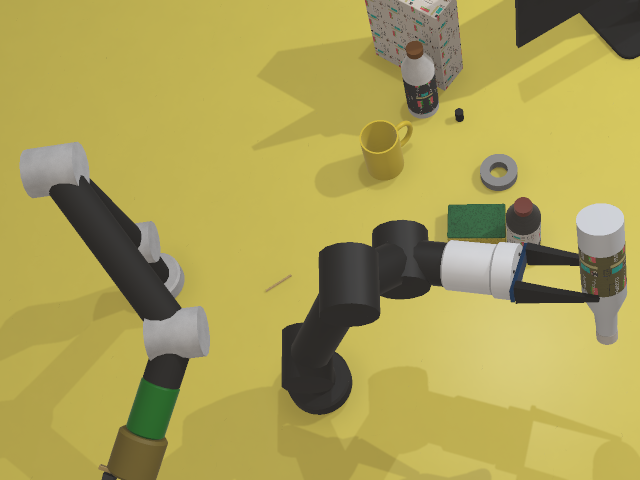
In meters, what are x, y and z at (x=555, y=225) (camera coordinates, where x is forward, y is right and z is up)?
(1.913, 0.408, 0.025)

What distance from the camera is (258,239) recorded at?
2001mm

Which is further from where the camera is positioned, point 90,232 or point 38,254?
point 38,254

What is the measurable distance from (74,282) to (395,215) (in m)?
0.600

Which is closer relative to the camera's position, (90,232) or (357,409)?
(90,232)

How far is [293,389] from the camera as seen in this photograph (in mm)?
1743

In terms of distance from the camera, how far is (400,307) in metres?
1.894

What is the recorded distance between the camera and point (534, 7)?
188.1 cm

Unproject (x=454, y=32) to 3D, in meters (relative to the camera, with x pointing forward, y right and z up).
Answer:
(1.970, 0.240, 0.370)

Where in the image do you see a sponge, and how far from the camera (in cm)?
(477, 223), 190.7 cm

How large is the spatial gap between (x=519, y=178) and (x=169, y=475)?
31.34 inches

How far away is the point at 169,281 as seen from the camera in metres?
1.954

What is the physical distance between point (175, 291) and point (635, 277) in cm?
79.3

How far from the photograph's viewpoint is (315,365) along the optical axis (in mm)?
1684

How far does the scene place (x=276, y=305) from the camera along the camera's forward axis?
6.353 feet

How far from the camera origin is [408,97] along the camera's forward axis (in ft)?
6.599

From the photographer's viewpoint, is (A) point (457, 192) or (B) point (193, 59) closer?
(A) point (457, 192)

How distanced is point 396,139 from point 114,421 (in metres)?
0.689
